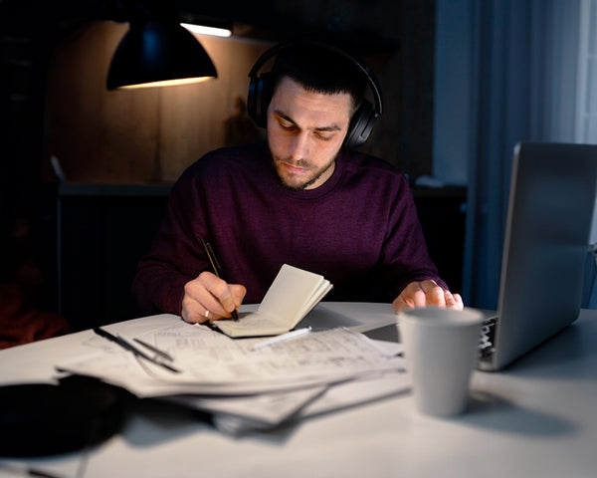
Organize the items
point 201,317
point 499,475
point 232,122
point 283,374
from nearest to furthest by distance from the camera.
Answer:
point 499,475 < point 283,374 < point 201,317 < point 232,122

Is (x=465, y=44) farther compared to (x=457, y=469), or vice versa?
(x=465, y=44)

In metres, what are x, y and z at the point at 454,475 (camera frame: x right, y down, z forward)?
(0.12, 0.19, 0.48)

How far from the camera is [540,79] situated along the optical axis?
260 centimetres

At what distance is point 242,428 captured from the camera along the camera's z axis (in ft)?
1.79

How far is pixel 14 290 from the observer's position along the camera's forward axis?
2.12 metres

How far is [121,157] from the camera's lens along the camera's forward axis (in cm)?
283

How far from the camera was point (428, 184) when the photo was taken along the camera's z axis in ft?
9.87

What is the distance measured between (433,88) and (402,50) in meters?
0.26

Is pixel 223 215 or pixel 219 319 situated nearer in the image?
pixel 219 319

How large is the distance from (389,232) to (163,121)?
1.74 m

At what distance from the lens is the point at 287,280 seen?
3.27 ft

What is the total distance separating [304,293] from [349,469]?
1.52 ft

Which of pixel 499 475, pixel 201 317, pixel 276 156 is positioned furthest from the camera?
pixel 276 156

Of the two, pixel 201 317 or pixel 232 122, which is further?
pixel 232 122

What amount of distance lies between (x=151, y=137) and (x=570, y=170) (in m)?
2.38

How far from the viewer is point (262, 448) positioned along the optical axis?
52 cm

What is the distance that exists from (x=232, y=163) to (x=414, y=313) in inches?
36.7

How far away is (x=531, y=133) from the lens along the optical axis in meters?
2.64

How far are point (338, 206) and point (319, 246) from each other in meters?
0.11

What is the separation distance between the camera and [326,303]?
115 cm

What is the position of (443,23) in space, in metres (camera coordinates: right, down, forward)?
(0.76, -1.13, 3.18)

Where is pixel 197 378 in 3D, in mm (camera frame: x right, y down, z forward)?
(-102, 141, 614)
